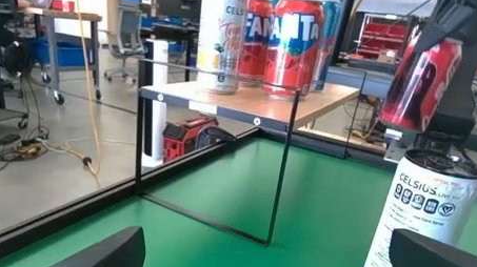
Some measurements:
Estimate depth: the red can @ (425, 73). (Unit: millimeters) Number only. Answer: 422
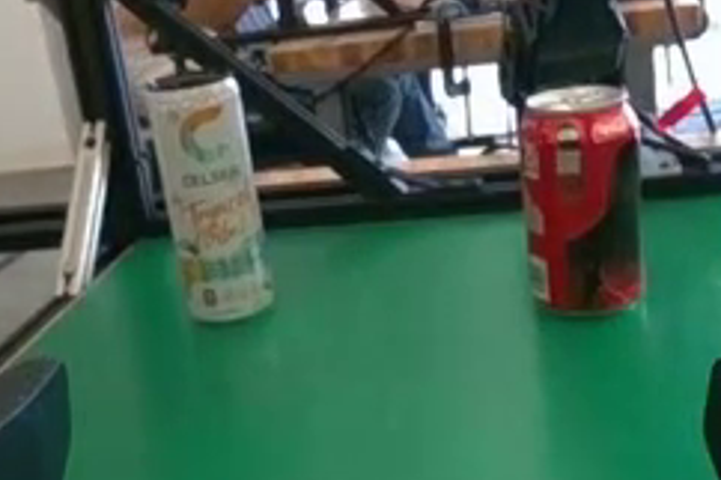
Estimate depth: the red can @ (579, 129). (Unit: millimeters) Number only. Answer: 528
